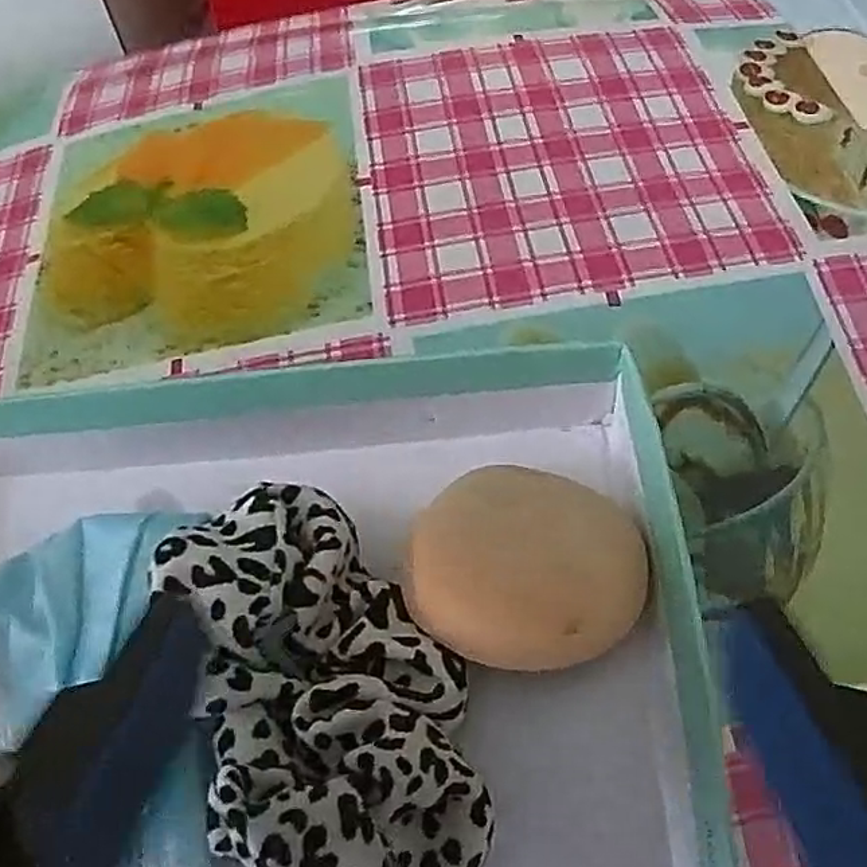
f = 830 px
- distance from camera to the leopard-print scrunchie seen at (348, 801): 11.4cm
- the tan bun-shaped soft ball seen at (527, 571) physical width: 4.7cm
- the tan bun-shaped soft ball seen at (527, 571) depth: 15.3cm
